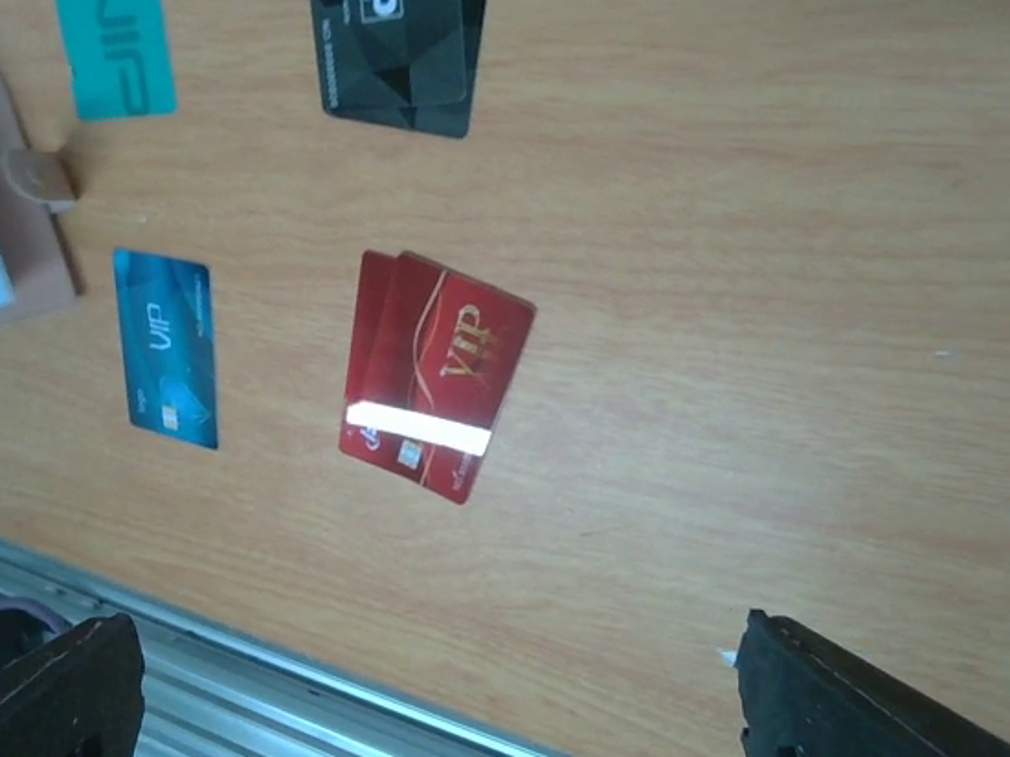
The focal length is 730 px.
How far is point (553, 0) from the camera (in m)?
0.210
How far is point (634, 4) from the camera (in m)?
0.202
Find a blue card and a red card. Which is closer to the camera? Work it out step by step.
Blue card: pixel (164, 293), depth ~ 31.0 cm
Red card: pixel (441, 335), depth ~ 26.1 cm
Depths: 26.1 < 31.0
Closer to the camera: red card
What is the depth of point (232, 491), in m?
0.333
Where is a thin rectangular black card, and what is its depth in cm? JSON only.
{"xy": [388, 19], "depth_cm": 23.2}
